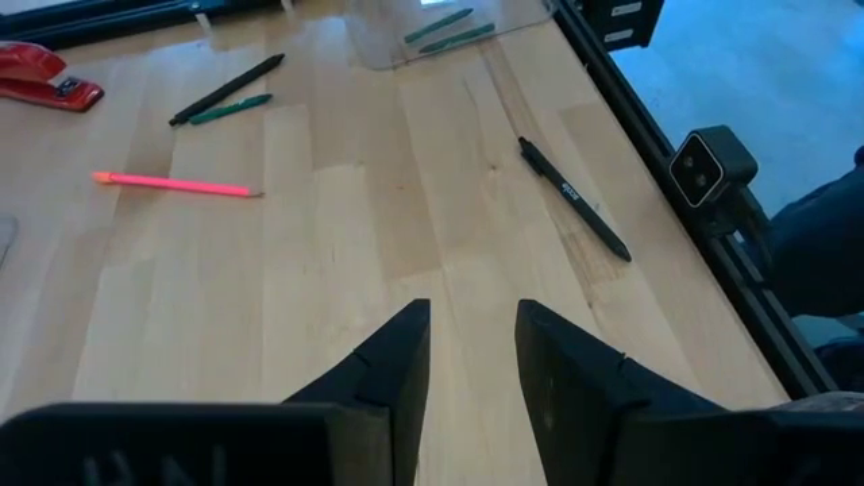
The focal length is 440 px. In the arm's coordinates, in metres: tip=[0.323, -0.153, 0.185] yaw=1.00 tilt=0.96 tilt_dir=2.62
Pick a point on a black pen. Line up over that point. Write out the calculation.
Black pen: at (542, 166)
Spot straight below the gripper: (478, 457)
Error right in the picture ~ 0.067 m
Error up in the picture ~ 0.226 m
Picture right, in the arm's axes = (cos(yaw), sin(yaw)) = (cos(1.00), sin(1.00)) = (0.540, 0.841)
Picture up, in the arm's axes = (-sin(yaw), cos(yaw)) = (-0.841, 0.540)
Move = error right * picture right + error up * picture up = 0.067 * (0.540, 0.841) + 0.226 * (-0.841, 0.540) = (-0.154, 0.178) m
Target = tip + move = (0.323, -0.153) + (-0.154, 0.178) = (0.169, 0.025) m
Length of the move = sqrt((-0.154)**2 + 0.178**2) = 0.235 m
Lined up to begin with (within 0.02 m)? 0.235 >= 0.02, so no
